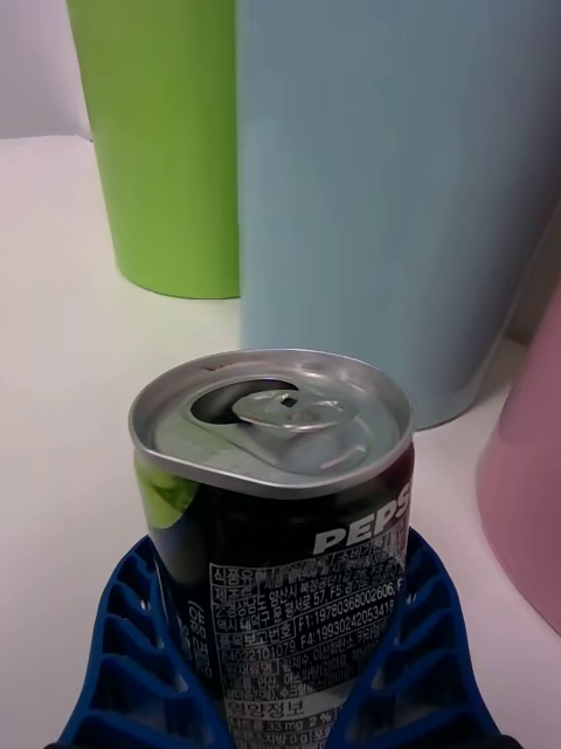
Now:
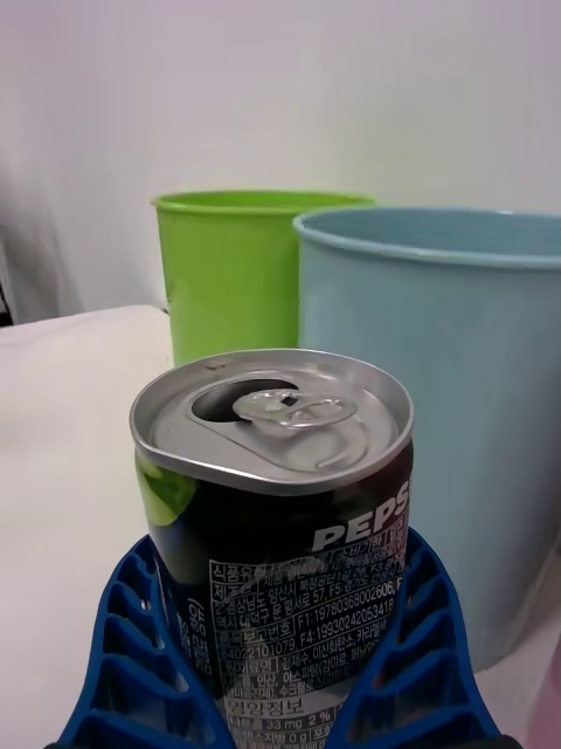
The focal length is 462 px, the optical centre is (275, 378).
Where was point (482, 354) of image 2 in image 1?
out of view
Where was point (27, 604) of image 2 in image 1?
out of view
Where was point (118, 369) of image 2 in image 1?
[35, 191]
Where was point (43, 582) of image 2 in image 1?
out of view
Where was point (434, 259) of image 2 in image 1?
out of view
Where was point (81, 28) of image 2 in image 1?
out of view
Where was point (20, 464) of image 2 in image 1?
out of view
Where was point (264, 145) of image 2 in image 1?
out of view
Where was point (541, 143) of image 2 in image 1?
out of view
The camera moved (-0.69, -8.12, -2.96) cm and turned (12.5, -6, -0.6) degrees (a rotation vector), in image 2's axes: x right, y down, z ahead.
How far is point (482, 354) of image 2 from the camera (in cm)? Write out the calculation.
In image 1: out of view, so can't triangulate
Depth ~ 16.1 cm
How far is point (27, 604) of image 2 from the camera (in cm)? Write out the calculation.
In image 1: out of view, so can't triangulate
Depth ~ 28.3 cm
